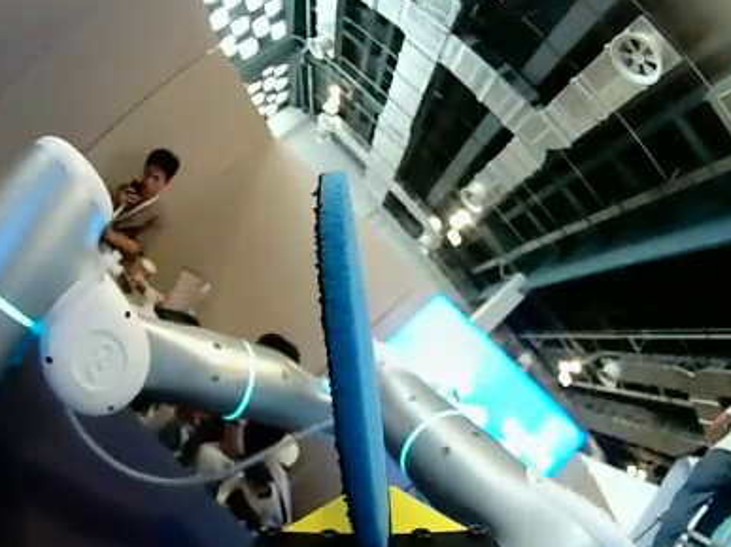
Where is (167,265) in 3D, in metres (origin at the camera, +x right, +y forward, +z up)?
(-1.221, 2.261, 0.088)

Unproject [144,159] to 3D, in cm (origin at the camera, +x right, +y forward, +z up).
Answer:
(-134.9, 213.2, 74.9)

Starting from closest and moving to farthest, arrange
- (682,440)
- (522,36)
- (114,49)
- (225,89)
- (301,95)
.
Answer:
(114,49) < (225,89) < (522,36) < (682,440) < (301,95)

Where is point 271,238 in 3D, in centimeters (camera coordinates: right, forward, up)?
(-56.6, 236.4, 21.9)

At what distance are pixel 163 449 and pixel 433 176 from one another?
7.21 metres

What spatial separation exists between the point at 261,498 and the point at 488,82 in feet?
15.18

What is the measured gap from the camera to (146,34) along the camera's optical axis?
1.61 metres

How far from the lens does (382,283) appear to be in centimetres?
234.1

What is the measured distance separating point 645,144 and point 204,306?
474.6 cm

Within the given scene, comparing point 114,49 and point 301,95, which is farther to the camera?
point 301,95

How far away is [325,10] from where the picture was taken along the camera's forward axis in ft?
17.27

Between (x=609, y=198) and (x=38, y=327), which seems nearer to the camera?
(x=38, y=327)

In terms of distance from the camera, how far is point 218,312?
221.4 cm

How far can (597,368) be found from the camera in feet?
23.08

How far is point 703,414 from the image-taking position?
16.450 ft

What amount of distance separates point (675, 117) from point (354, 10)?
465.9 cm

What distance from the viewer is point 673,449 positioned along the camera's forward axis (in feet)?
17.33

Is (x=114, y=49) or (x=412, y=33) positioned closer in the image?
(x=114, y=49)

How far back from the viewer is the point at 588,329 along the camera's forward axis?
674.5 cm

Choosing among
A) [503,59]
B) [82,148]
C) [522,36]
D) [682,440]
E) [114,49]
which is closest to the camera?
[114,49]

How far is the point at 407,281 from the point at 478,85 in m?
3.28

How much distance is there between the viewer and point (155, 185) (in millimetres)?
2041

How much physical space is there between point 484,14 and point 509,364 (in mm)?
4218
